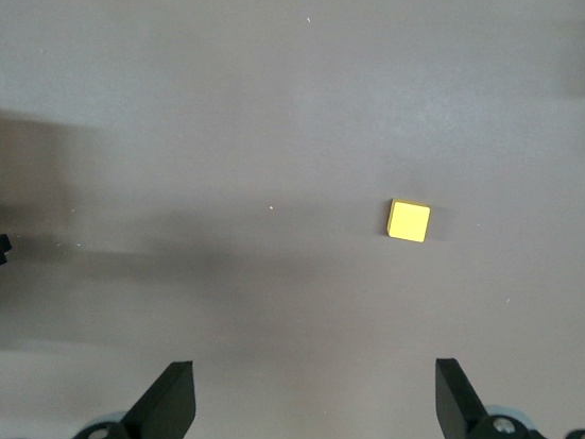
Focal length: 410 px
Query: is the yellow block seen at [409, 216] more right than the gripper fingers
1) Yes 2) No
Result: 1)
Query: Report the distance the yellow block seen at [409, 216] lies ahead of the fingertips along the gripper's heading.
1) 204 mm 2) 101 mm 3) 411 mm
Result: 3)
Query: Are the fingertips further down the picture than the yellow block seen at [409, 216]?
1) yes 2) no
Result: 1)
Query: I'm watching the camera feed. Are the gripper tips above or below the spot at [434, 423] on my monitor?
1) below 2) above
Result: 2)
